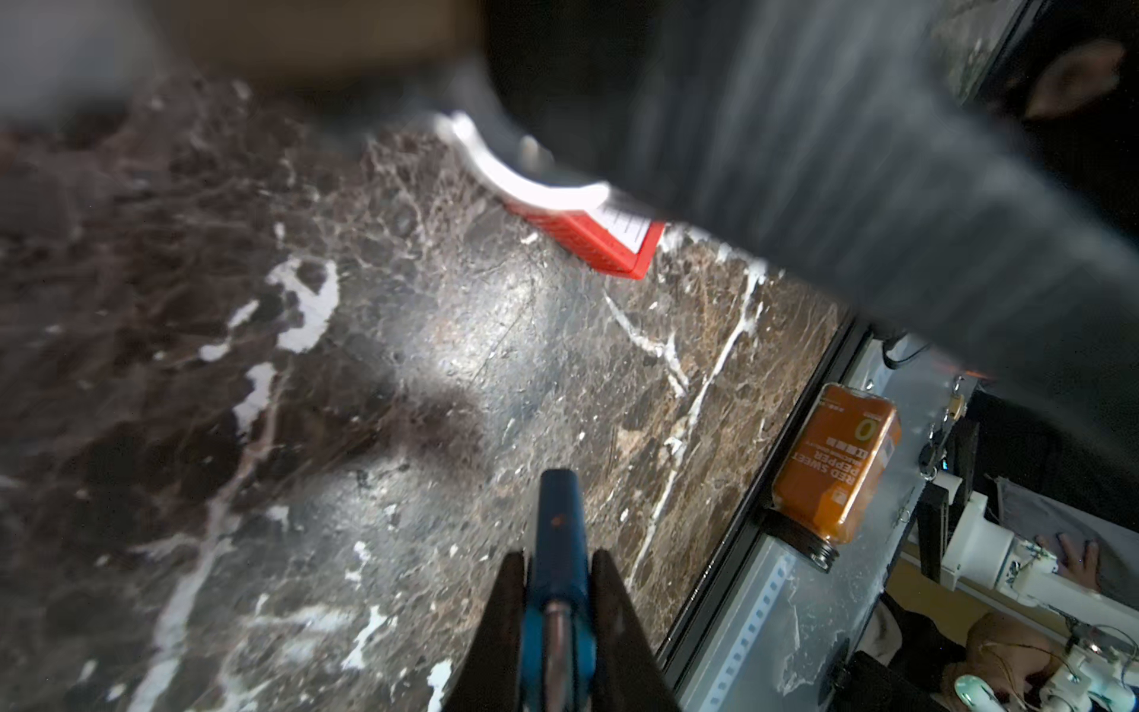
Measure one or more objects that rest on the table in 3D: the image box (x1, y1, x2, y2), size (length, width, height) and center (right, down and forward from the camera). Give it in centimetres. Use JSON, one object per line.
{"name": "red box", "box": [510, 205, 666, 279], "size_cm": [4.2, 1.6, 2.1], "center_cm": [0.3, -3.3, 11.8]}

